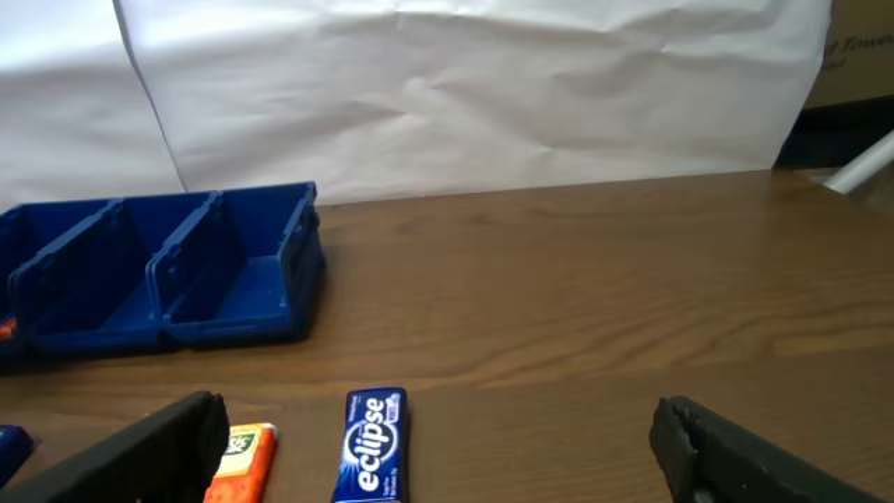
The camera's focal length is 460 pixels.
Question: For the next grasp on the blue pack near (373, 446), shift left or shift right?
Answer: Left

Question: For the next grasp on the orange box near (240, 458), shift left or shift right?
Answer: Left

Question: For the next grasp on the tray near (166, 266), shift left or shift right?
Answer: Left

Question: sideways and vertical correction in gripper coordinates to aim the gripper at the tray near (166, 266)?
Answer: Left by 219 mm, down by 100 mm

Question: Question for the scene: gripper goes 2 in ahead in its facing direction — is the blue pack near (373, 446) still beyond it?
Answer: Yes

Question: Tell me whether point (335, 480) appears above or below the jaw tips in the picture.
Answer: Below

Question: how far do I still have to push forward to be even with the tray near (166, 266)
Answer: About 229 mm

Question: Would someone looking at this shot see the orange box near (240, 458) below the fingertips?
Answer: Yes

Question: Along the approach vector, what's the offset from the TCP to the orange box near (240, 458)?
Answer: About 99 mm

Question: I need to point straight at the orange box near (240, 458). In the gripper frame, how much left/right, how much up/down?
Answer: Left by 119 mm, down by 153 mm

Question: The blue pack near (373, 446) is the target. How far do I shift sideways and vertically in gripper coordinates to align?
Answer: Left by 41 mm, down by 138 mm

